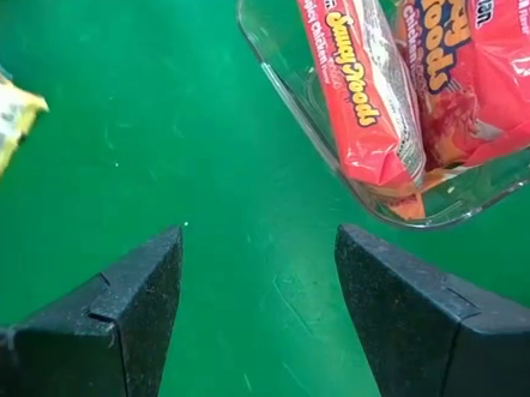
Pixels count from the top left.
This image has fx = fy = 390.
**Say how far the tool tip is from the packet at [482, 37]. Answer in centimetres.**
14.9

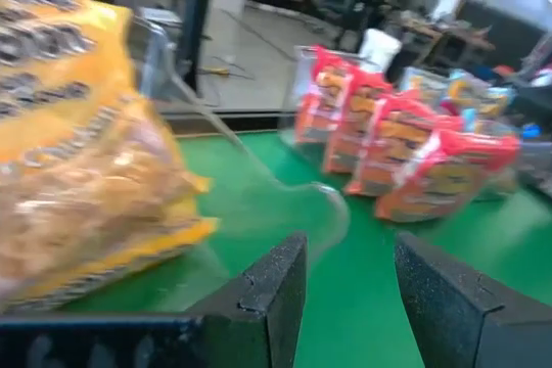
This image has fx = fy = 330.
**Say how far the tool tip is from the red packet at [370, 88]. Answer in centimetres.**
30.4

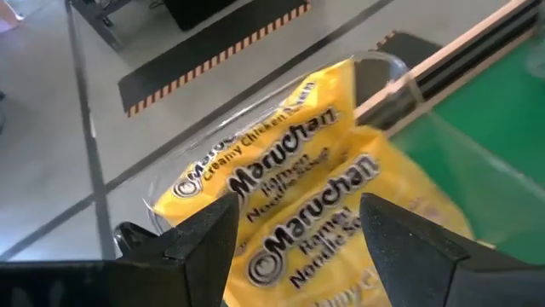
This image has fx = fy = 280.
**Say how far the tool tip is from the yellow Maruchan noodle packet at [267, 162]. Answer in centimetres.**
5.6

